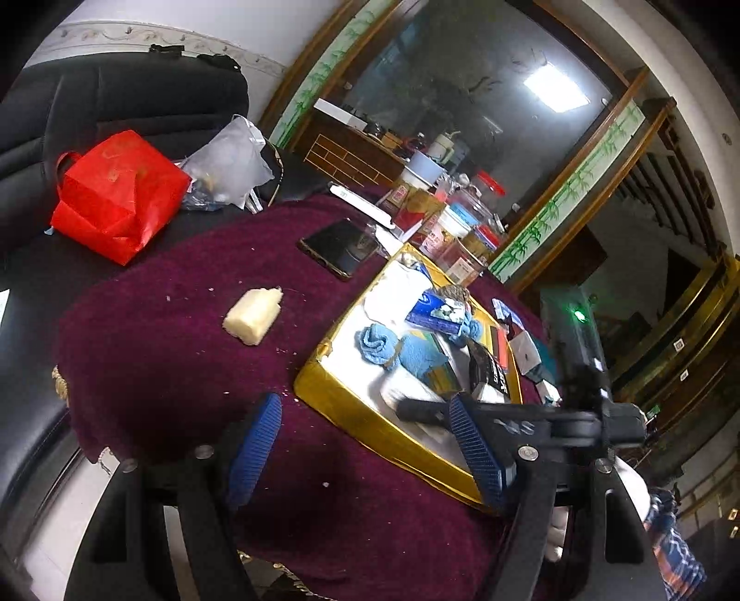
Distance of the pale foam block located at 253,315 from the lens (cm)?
18.2

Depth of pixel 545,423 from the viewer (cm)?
12.6

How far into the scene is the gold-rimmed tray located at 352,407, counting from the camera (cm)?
17.0

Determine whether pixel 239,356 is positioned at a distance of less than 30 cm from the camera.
Yes

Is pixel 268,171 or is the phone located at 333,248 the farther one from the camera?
pixel 268,171

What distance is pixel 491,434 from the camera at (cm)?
8.3

